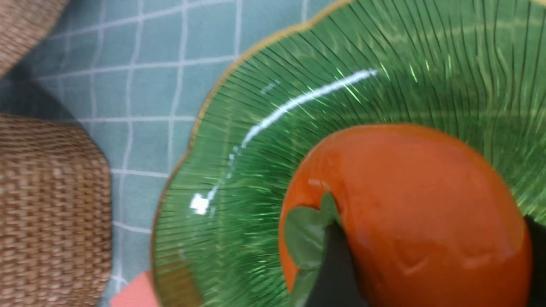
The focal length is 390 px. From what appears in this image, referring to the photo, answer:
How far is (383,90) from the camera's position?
0.575ft

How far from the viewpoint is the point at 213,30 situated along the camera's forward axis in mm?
262

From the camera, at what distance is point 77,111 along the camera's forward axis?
34.0cm

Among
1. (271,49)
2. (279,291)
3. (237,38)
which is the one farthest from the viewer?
(237,38)

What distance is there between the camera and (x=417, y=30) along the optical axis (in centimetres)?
15.0

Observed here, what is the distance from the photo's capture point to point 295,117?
20.1cm

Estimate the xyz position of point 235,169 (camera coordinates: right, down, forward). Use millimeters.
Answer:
(-26, 5, 222)

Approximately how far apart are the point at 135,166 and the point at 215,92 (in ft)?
0.41

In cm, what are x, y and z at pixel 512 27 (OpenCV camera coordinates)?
(7.9, -4.6, 13.3)

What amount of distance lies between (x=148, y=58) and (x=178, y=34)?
34 mm

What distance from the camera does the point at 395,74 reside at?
16.8cm

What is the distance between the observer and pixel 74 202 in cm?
27.8

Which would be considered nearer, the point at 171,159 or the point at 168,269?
the point at 168,269

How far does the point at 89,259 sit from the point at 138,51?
162 mm

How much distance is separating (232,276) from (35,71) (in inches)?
11.93

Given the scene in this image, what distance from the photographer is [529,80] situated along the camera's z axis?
5.45 inches

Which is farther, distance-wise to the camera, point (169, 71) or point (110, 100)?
point (110, 100)

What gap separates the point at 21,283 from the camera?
24.1 cm

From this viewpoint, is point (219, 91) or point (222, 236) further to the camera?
point (222, 236)

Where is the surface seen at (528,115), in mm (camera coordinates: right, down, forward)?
(94, -17, 148)

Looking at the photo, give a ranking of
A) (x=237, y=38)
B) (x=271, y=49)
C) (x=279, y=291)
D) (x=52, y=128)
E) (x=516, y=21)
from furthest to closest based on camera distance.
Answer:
(x=52, y=128) > (x=237, y=38) > (x=279, y=291) > (x=271, y=49) > (x=516, y=21)
